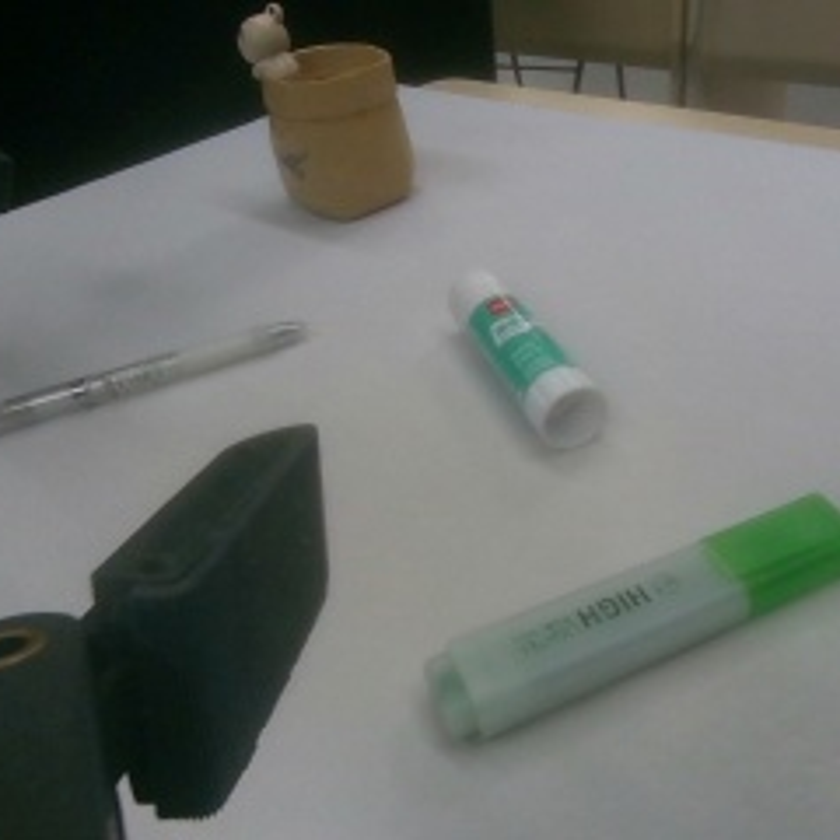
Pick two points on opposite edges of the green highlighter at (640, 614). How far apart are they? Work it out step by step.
True span ≈ 2.3 cm
Edge pixels: (623, 574), (660, 661)
Span in the image = √((660 − 623)² + (661 − 574)²) = 95 px
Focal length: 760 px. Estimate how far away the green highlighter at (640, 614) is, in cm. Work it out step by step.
Distance from the camera = focal length × true span / span in the image = 760 × 2.3 / 95 = 18.4 cm
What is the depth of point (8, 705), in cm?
5.4
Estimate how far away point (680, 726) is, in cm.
18.2
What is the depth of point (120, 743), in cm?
6.5
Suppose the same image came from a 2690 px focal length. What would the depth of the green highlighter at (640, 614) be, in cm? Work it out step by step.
Distance from the camera = focal length × true span / span in the image = 2690 × 2.3 / 95 = 65.1 cm
